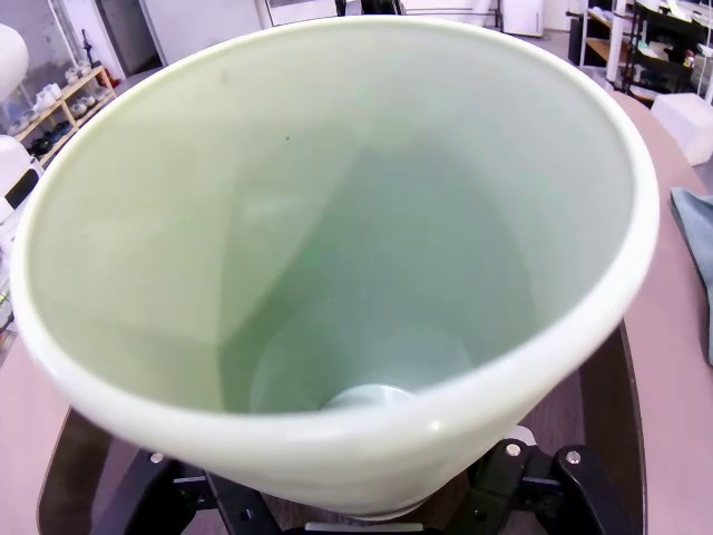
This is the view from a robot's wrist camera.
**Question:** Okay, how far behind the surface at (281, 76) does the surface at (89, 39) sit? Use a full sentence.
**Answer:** The distance from the camera to the surface at (89, 39) exceeds that to the surface at (281, 76) by 2840 mm.

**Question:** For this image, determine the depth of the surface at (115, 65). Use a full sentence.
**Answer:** The camera sees the surface at (115, 65) at a depth of 3359 mm.

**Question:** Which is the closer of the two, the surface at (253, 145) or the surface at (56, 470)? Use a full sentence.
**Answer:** Between the surface at (253, 145) and the surface at (56, 470), the one closer to the camera is the surface at (253, 145).

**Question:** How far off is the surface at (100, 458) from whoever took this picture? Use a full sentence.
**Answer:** The surface at (100, 458) lies at roughly 182 mm from the camera.

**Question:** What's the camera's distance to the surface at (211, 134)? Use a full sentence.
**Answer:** The surface at (211, 134) lies at roughly 105 mm from the camera.

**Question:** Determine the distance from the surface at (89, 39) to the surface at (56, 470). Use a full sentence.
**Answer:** The distance separating the surface at (89, 39) and the surface at (56, 470) is roughly 4591 mm.

